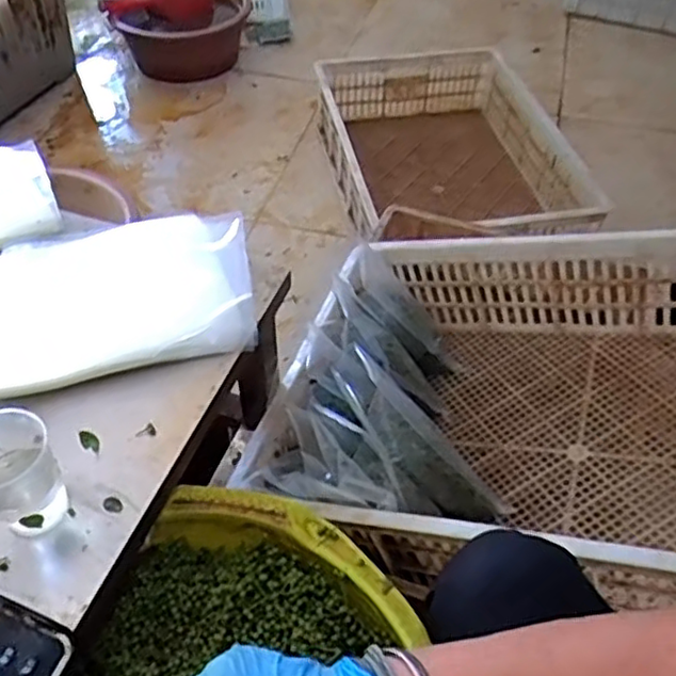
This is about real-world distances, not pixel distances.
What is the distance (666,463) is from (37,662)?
26.06 inches

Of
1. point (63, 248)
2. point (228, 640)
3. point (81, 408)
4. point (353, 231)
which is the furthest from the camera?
point (353, 231)

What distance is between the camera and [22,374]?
0.620 meters

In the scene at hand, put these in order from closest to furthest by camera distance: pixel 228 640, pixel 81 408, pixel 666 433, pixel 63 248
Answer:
pixel 228 640 → pixel 81 408 → pixel 63 248 → pixel 666 433

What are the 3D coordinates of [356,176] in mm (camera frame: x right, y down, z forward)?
(35, -300, 1314)

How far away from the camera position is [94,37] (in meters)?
1.922

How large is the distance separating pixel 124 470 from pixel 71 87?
1.478m

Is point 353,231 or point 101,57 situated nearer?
point 353,231

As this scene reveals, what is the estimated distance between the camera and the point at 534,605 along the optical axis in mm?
478

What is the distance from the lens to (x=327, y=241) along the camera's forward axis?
1.405 meters

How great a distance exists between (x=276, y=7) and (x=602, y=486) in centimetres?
161.1

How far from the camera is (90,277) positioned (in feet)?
2.284

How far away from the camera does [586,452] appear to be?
0.834 metres

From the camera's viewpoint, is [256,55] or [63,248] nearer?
[63,248]

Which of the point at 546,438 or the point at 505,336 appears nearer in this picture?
the point at 546,438

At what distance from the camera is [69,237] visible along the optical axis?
29.29 inches

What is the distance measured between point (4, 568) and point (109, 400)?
6.32 inches

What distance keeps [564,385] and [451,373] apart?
0.151 m

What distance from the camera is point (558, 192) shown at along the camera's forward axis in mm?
1389

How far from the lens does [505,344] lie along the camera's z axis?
1.000 meters

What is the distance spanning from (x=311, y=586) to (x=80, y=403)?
0.256 m

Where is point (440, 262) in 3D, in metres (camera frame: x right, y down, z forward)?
(0.140, -0.102, 0.961)

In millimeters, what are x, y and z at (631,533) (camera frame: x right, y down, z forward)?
(309, 206, 743)
